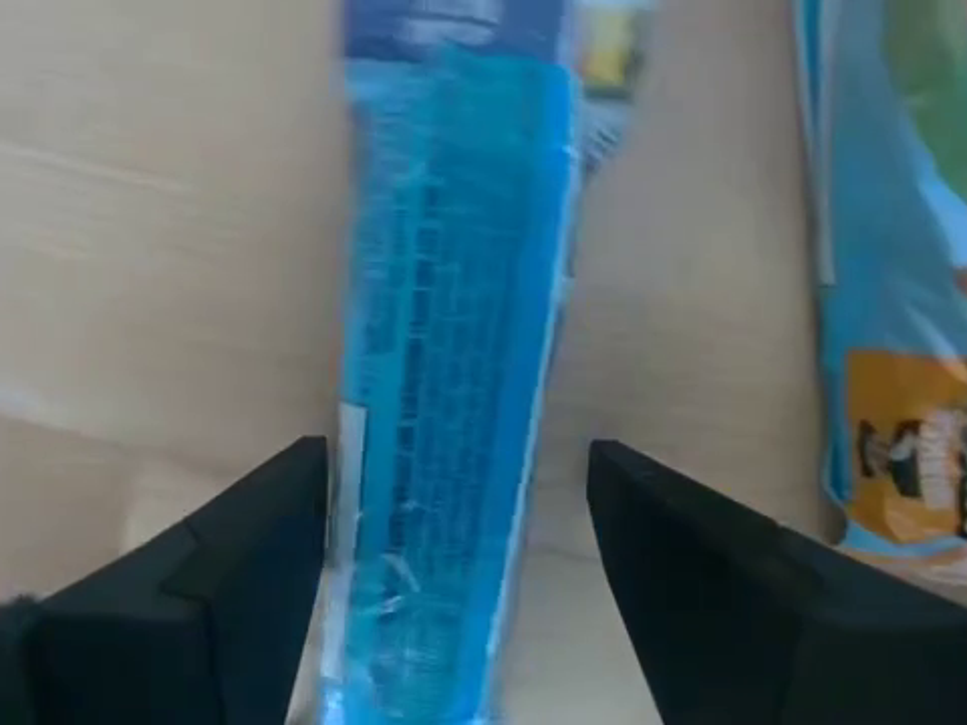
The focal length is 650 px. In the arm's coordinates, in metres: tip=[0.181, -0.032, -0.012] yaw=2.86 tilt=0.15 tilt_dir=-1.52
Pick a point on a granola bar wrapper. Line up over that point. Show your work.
Granola bar wrapper: pixel (931, 383)
Where the gripper would land: (469, 469)
Offset right in the picture: about 0.067 m
Offset up in the picture: about 0.018 m
Picture right, in the arm's axes = (cos(yaw), sin(yaw)) = (cos(2.86), sin(2.86)) = (-0.961, 0.278)
Picture up, in the arm's axes = (-sin(yaw), cos(yaw)) = (-0.278, -0.961)
Move = offset right * picture right + offset up * picture up = 0.067 * (-0.961, 0.278) + 0.018 * (-0.278, -0.961) = (-0.069, 0.001) m
Target = tip + move = (0.181, -0.032) + (-0.069, 0.001) = (0.112, -0.031) m
Distance to move = sqrt((-0.069)^2 + 0.001^2) = 0.069 m
Lined up to begin with (within 0.02 m)? 0.069 >= 0.02, so no
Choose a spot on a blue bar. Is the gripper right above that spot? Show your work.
Blue bar: pixel (450, 345)
Where the gripper would land: (469, 469)
Offset right in the picture: about -0.004 m
Offset up in the picture: about 0.025 m
Picture right, in the arm's axes = (cos(yaw), sin(yaw)) = (cos(2.86), sin(2.86)) = (-0.961, 0.278)
Picture up, in the arm's axes = (-sin(yaw), cos(yaw)) = (-0.278, -0.961)
Move = offset right * picture right + offset up * picture up = -0.004 * (-0.961, 0.278) + 0.025 * (-0.278, -0.961) = (-0.003, -0.025) m
Target = tip + move = (0.181, -0.032) + (-0.003, -0.025) = (0.178, -0.057) m
Distance to move = sqrt((-0.003)^2 + (-0.025)^2) = 0.025 m
Lined up (within 0.02 m)? 0.025 >= 0.02, so no
